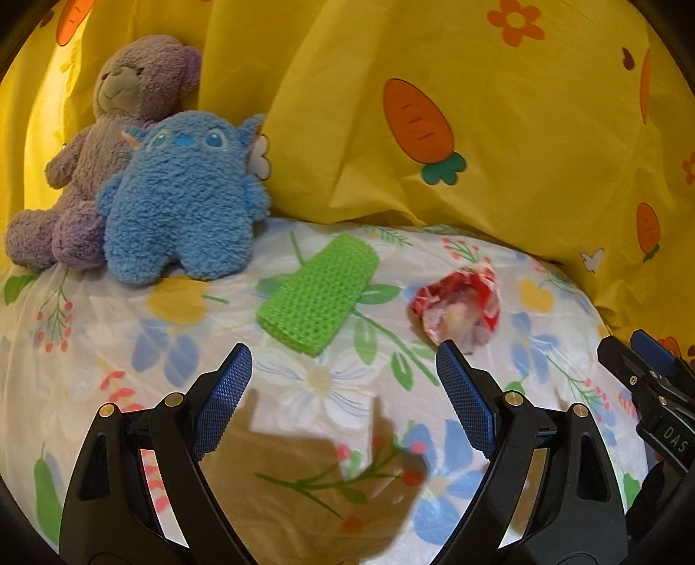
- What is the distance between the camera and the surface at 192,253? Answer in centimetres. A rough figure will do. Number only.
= 22
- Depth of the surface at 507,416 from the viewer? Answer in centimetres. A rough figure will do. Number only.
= 6
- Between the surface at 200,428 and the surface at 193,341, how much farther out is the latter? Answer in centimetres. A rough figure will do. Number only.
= 13
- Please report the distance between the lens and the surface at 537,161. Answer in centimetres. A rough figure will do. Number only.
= 25
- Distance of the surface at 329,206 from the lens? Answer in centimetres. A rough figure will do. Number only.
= 28
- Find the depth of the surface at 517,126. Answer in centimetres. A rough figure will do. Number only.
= 24
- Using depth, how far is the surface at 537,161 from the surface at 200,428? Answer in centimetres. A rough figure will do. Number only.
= 40
